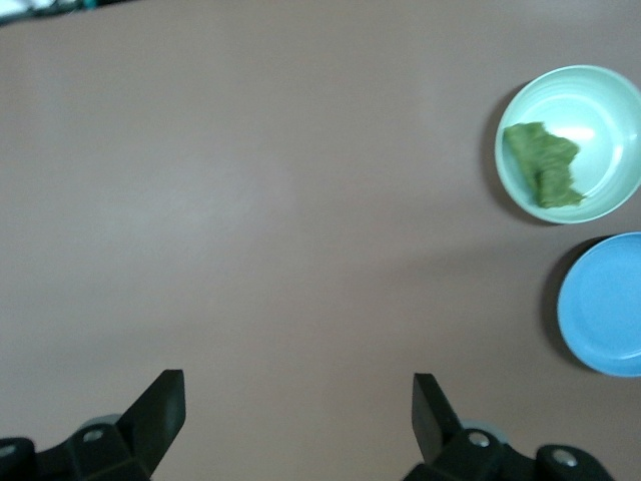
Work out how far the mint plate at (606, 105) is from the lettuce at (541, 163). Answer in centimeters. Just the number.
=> 12.1
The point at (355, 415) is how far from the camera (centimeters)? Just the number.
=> 55.9
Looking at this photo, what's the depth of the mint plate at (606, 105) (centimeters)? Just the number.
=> 51.0
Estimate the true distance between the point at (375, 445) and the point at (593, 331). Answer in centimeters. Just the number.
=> 34.1
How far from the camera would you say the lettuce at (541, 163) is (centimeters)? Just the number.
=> 50.1
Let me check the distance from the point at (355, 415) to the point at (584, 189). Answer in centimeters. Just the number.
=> 44.5
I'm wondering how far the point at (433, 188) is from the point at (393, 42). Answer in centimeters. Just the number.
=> 20.1
